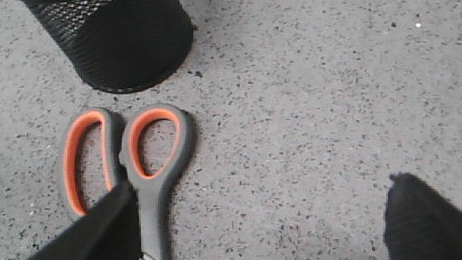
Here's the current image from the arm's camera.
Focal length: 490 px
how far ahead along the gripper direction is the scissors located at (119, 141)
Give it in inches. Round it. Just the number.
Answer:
6
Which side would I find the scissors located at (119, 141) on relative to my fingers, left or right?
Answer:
left
